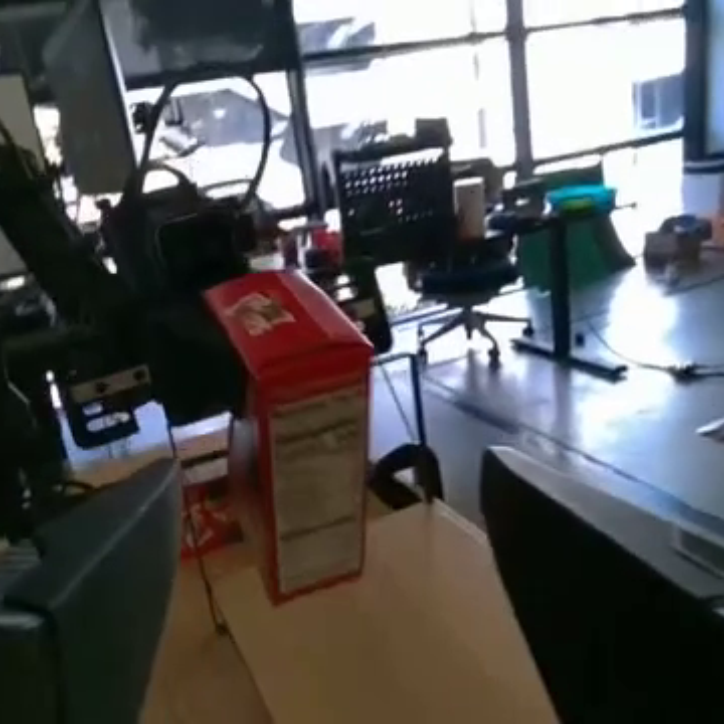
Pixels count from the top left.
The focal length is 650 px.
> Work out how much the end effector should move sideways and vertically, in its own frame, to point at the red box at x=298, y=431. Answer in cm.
left 0.2 cm, then down 4.4 cm
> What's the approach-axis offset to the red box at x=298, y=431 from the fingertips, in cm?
10.6 cm
